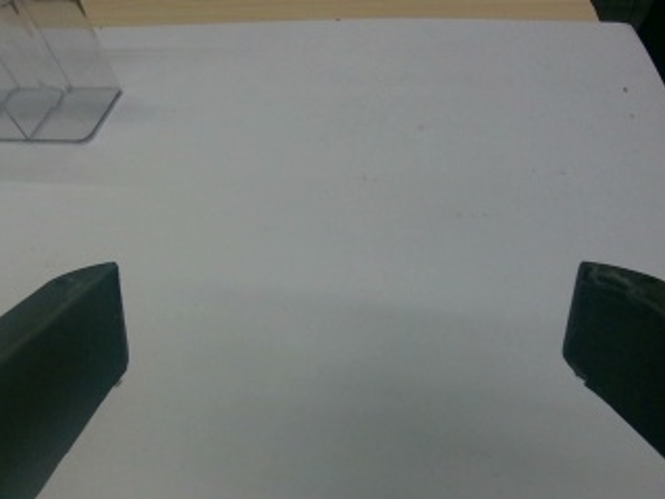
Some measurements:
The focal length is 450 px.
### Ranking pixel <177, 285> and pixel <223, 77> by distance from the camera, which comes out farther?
Of the two, pixel <177, 285> and pixel <223, 77>, the farther is pixel <223, 77>.

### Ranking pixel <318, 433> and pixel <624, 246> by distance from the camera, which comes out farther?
Of the two, pixel <318, 433> and pixel <624, 246>, the farther is pixel <624, 246>.

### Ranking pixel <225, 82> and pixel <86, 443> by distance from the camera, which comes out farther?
Of the two, pixel <225, 82> and pixel <86, 443>, the farther is pixel <225, 82>.

